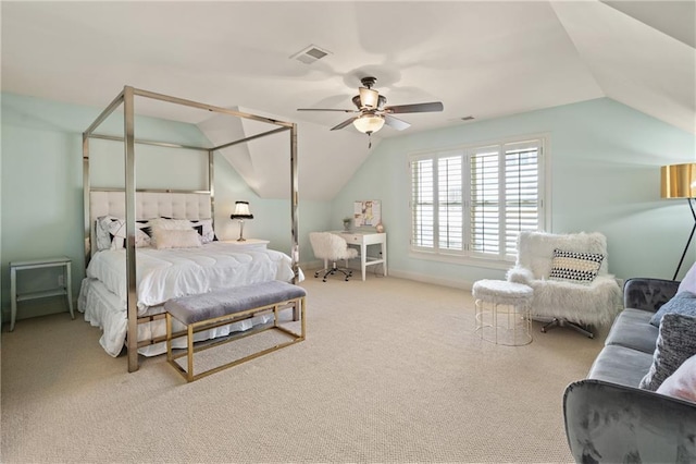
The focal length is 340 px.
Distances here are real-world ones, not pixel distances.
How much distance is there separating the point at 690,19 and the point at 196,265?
3456 millimetres

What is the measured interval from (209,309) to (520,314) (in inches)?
123

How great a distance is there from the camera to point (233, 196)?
566 cm

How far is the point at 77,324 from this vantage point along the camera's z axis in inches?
145

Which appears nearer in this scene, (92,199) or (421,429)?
(421,429)

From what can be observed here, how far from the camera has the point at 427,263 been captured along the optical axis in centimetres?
564

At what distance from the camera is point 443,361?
2.78 metres

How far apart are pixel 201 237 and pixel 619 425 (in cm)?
460

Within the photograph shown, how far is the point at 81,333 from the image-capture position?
3389mm

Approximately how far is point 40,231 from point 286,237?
11.3 ft

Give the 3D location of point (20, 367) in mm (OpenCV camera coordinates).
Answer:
(-2527, 1043, 2656)

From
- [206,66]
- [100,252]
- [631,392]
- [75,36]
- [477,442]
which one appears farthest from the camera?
[100,252]

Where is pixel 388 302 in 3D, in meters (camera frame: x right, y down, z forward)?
(0.53, 0.92, 4.51)

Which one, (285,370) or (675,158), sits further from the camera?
(675,158)

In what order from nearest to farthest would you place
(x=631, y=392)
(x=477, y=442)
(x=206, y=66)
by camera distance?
(x=631, y=392) < (x=477, y=442) < (x=206, y=66)

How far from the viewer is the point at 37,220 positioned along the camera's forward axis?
3936 millimetres

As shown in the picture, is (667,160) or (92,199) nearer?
(667,160)

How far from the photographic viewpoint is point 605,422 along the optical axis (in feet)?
3.81

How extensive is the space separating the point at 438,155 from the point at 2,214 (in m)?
5.52

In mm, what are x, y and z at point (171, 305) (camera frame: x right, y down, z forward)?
(-1398, 581, 2727)

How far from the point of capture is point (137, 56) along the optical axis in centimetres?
287

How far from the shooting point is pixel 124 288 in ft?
9.38

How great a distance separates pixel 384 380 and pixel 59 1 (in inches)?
128
